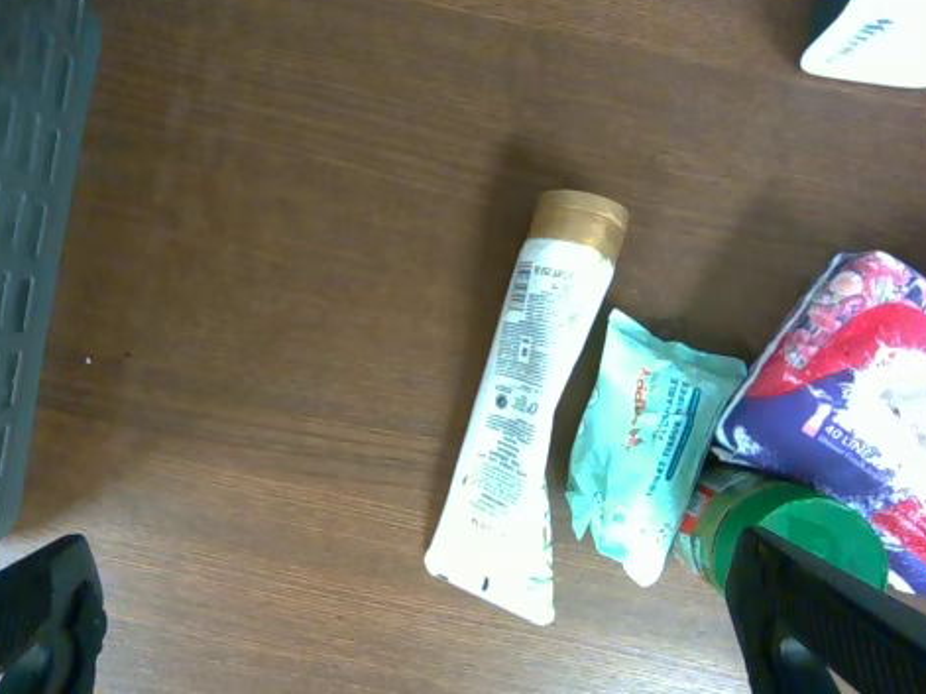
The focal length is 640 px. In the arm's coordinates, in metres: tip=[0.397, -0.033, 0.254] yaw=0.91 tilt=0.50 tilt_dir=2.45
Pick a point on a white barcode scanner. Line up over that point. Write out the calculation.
White barcode scanner: pixel (909, 36)
Spot straight below the gripper: (408, 421)
Error right in the image ~ 0.252 m
Error up in the image ~ 0.200 m
Image right, in the arm's axes = (cos(yaw), sin(yaw)) = (cos(0.91), sin(0.91)) = (0.614, 0.790)
Image up, in the arm's axes = (-sin(yaw), cos(yaw)) = (-0.790, 0.614)
Move = error right * image right + error up * image up = 0.252 * (0.614, 0.790) + 0.200 * (-0.790, 0.614) = (-0.003, 0.322) m
New position = tip + move = (0.397, -0.033) + (-0.003, 0.322) = (0.394, 0.289) m
Distance to move = sqrt((-0.003)**2 + 0.322**2) = 0.322 m
Lined up before the move (within 0.02 m)? 0.322 >= 0.02, so no
